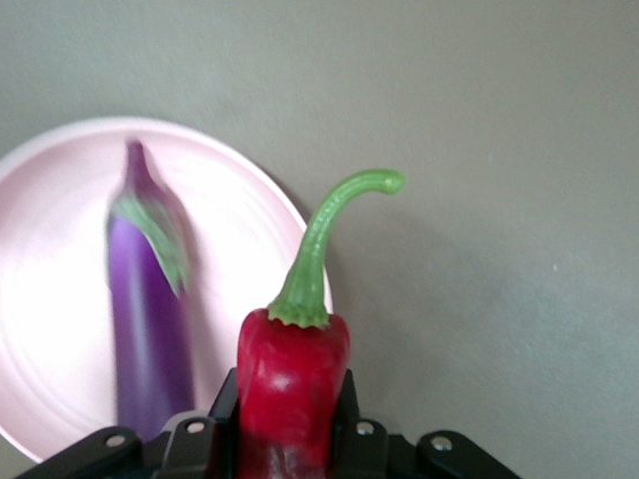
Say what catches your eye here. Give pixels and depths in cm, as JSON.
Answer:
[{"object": "pink plate", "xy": [29, 308], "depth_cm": 24.3}, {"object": "eggplant", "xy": [149, 308], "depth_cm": 20.6}, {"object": "chili", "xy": [293, 382], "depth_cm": 12.0}]

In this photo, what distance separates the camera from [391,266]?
253 millimetres

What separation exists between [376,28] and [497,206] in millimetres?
118

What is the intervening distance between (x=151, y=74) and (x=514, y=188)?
209 millimetres

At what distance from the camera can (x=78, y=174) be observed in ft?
0.755

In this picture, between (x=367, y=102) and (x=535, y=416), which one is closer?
(x=367, y=102)

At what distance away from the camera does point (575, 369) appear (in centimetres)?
26.3

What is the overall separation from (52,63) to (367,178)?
0.198 metres

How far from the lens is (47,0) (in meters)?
0.230

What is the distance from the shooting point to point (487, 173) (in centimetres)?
24.7

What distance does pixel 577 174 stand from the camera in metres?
0.248

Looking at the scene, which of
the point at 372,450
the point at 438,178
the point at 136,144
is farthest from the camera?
the point at 438,178

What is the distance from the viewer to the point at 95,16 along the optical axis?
9.13 inches

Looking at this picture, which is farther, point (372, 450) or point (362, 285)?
point (362, 285)

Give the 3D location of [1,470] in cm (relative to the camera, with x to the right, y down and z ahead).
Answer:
(-19.2, 14.0, 26.4)

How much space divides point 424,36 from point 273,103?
88mm

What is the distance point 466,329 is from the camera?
0.259 meters

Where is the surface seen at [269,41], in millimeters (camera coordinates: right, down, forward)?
(-27, -105, 235)
